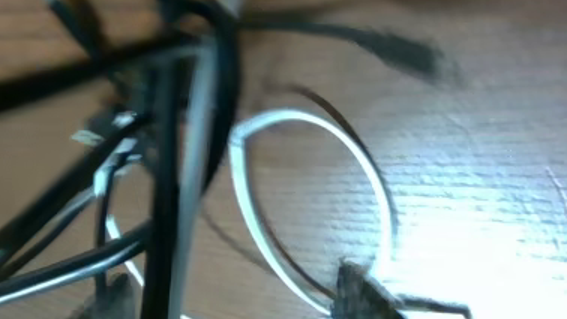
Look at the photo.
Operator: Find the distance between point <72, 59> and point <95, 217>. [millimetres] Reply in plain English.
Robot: From point <72, 59> to point <95, 217> it is 92 millimetres.
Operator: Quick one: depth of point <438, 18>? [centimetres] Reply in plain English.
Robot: From where the picture was taken, point <438, 18> is about 15.8 centimetres away.
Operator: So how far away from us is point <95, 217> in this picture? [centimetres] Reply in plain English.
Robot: The camera sees point <95, 217> at a depth of 27.2 centimetres.
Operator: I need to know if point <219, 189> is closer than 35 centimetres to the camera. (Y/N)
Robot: Y
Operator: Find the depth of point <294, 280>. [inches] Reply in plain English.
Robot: Relative to the camera, point <294, 280> sits at a depth of 8.5 inches.
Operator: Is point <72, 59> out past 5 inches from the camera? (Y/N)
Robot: Y
